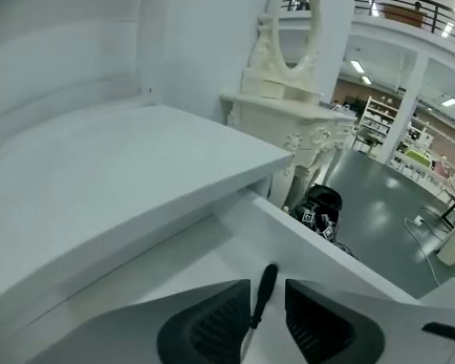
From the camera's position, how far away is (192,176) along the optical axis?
116mm

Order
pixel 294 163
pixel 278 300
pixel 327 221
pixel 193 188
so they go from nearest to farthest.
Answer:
pixel 193 188, pixel 278 300, pixel 294 163, pixel 327 221

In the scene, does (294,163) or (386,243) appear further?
(386,243)

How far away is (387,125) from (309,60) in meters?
4.780

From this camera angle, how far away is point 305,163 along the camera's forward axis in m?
0.699

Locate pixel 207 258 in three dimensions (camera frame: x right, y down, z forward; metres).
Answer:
(-0.029, 0.095, 0.190)

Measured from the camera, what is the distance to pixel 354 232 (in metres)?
1.061

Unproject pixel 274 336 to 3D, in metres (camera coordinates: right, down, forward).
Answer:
(0.038, 0.154, 0.111)

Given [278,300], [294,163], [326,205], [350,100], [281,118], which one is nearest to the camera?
[278,300]

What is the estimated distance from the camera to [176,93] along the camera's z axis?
64.9 cm

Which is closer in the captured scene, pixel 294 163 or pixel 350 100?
pixel 294 163

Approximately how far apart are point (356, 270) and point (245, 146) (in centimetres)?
16.3

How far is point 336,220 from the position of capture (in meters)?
0.929

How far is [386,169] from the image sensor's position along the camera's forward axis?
2.383 m

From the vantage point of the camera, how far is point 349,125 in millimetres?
944

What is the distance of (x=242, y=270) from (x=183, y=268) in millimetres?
71

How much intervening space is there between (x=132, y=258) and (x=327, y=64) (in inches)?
77.62

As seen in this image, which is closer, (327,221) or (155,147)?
(155,147)

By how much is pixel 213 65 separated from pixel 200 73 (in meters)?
0.076

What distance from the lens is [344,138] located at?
1011 mm

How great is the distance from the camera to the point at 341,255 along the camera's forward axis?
0.107m

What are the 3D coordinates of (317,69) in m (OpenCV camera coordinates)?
(0.697, -0.996, 1.094)

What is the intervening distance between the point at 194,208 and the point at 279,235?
0.096 meters
